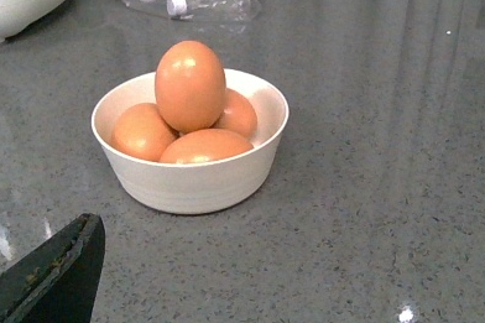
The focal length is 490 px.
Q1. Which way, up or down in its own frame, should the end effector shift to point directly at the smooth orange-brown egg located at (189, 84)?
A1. down

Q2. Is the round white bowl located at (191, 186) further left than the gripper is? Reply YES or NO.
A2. YES

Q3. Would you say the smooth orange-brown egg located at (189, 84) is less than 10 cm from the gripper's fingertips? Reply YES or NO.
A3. NO

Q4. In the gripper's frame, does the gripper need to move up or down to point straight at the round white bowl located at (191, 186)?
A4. down

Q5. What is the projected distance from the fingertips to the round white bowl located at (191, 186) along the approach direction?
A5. roughly 13.5 cm

